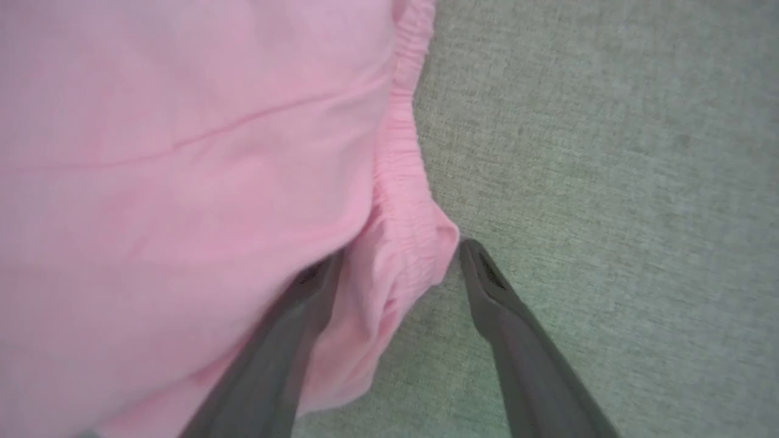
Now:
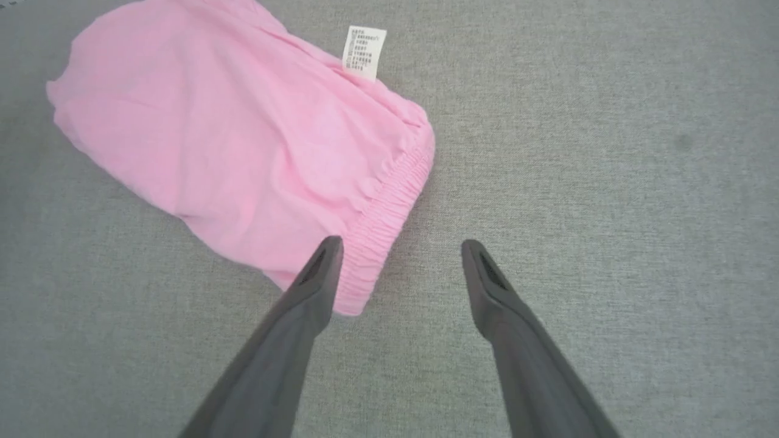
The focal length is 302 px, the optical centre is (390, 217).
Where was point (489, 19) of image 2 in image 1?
out of view
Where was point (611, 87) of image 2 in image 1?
out of view
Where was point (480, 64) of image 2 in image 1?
[726, 58]
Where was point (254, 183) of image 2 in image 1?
[238, 236]
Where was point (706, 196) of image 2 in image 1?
out of view
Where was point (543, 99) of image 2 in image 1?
out of view
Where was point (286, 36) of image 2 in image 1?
out of view
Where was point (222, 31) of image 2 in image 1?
out of view
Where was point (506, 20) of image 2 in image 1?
out of view
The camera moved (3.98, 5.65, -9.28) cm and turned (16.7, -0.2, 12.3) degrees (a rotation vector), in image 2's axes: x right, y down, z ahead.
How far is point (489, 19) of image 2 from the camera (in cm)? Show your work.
Same point in image 1: out of view, so can't triangulate
Estimated depth ≈ 21.1 cm
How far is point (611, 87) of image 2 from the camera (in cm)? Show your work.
Same point in image 1: out of view, so can't triangulate
Estimated depth ≈ 18.5 cm
